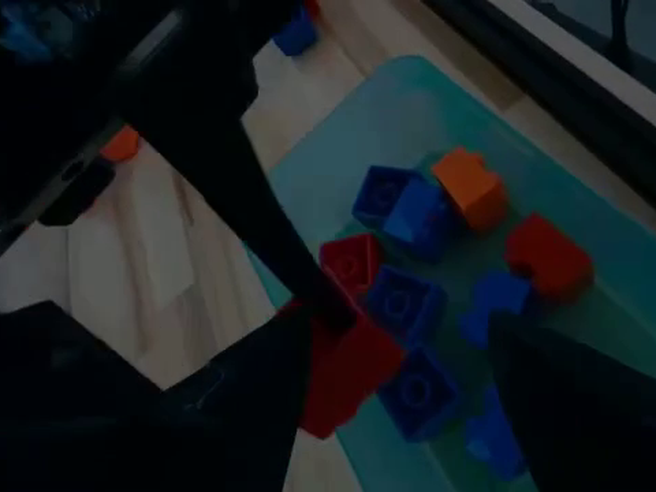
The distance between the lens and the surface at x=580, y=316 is 187 mm.
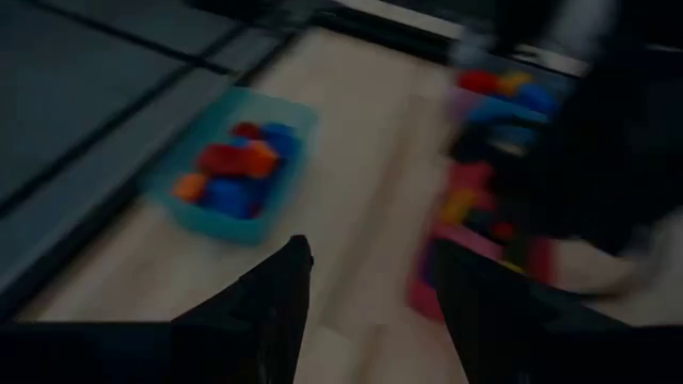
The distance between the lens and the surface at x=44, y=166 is 1428 mm.
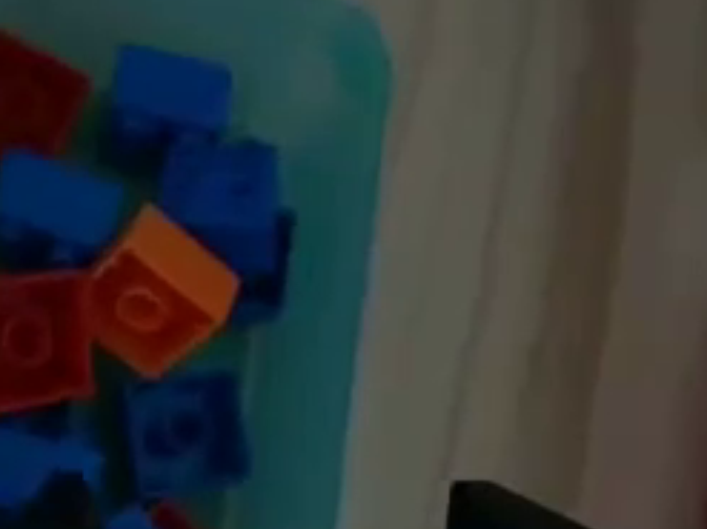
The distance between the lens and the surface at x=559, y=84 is 359 mm.
